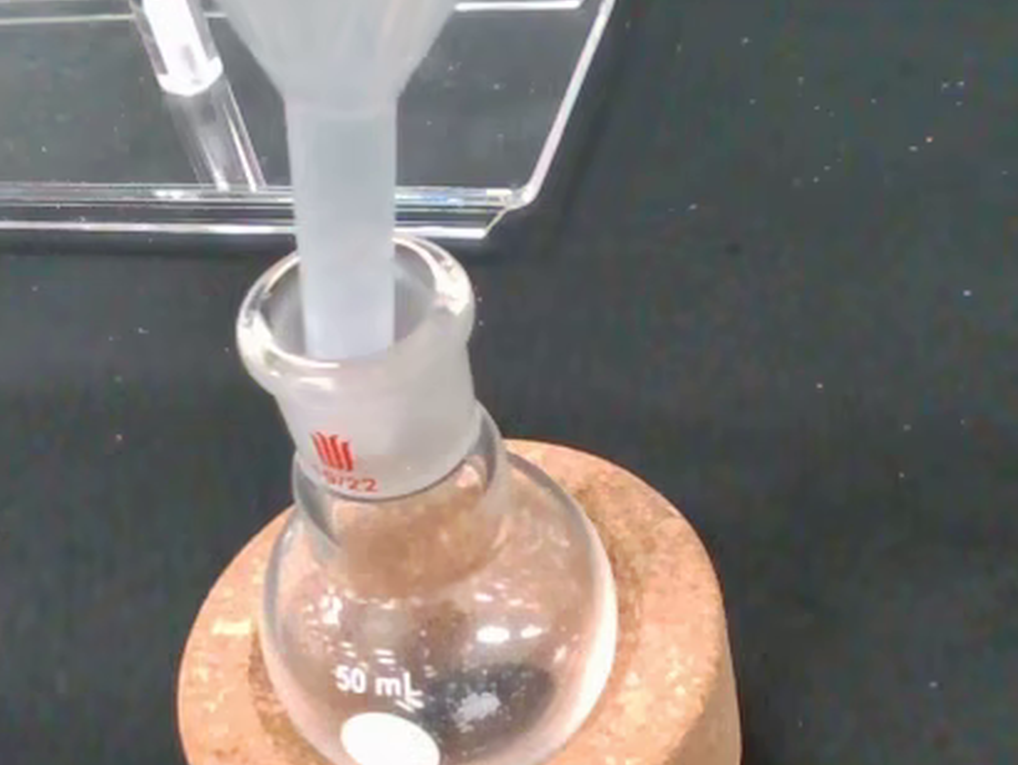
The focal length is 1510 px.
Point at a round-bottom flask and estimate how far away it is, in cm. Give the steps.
Pixel: (440, 617)
Endpoints: (282, 537), (570, 496)
Size in pixels = sqrt((570 - 282)^2 + (537 - 496)^2) = 291 px
Actual size ≈ 3.8 cm
Depth = focal length * actual size / size in pixels = 1510 * 3.8 / 291 = 19.7 cm
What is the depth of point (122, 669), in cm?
26.0
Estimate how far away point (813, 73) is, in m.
0.345
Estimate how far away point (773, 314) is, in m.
0.291
